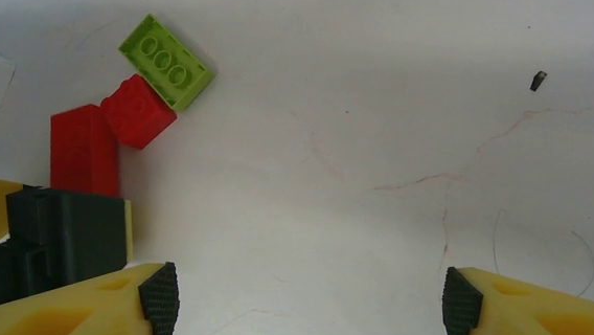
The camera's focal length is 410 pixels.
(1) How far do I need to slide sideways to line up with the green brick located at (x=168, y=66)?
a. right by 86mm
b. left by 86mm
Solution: b
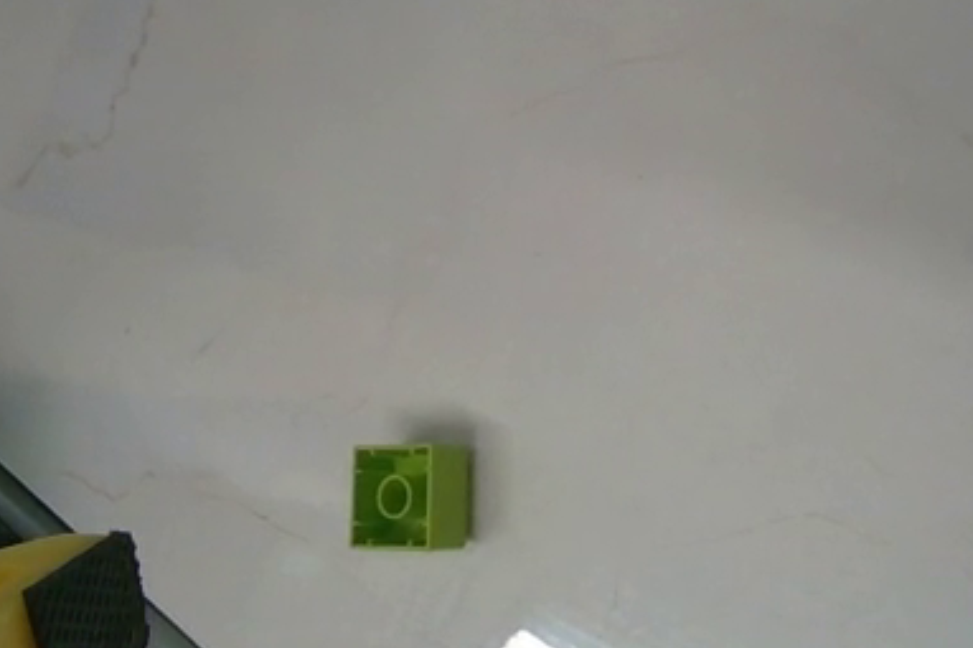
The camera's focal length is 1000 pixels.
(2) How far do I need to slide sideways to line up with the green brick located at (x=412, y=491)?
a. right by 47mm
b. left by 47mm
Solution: b
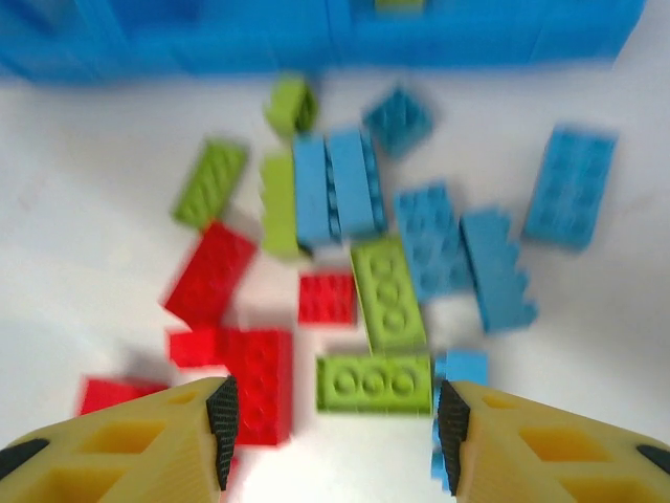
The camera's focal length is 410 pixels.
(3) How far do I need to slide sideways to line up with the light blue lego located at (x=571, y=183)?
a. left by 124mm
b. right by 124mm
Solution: b
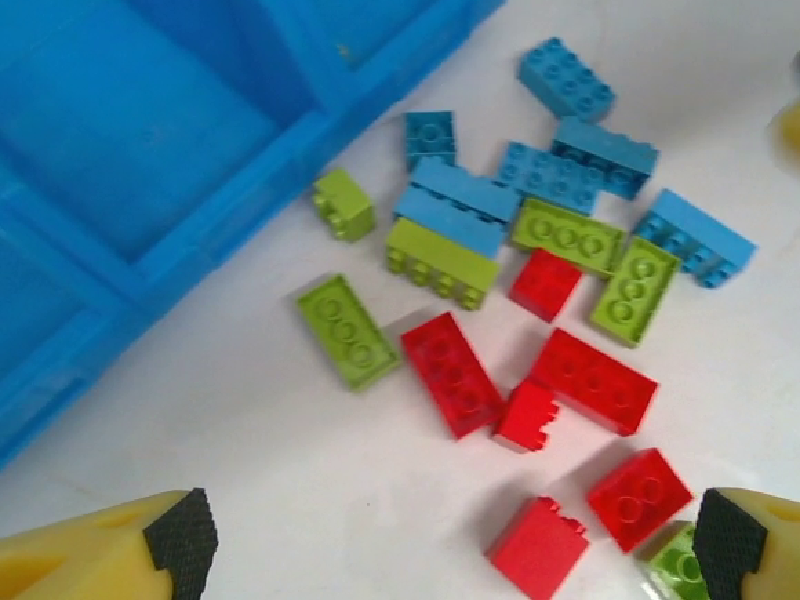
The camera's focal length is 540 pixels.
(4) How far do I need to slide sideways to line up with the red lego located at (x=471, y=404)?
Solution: right by 12mm
